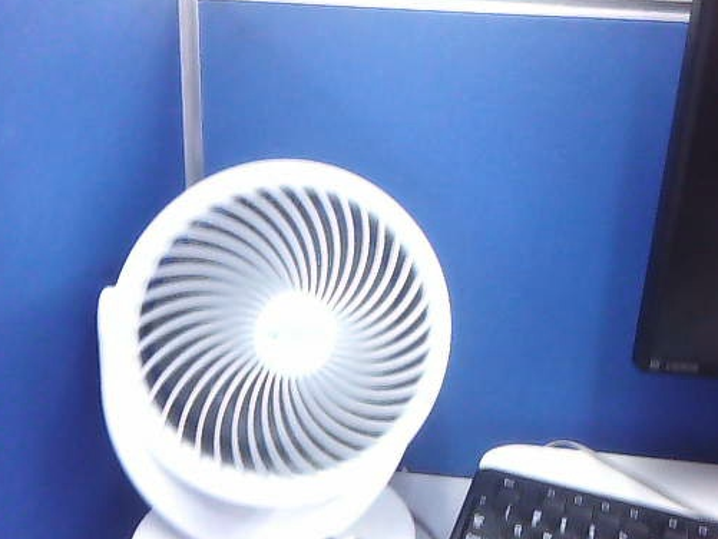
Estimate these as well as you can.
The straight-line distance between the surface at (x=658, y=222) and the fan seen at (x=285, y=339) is 25 centimeters.
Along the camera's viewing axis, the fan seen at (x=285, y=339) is 36 centimeters out.
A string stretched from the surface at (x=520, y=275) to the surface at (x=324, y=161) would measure 21 centimeters.
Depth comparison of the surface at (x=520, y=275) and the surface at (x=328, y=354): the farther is the surface at (x=520, y=275).
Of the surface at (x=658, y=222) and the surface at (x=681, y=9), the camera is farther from the surface at (x=681, y=9).
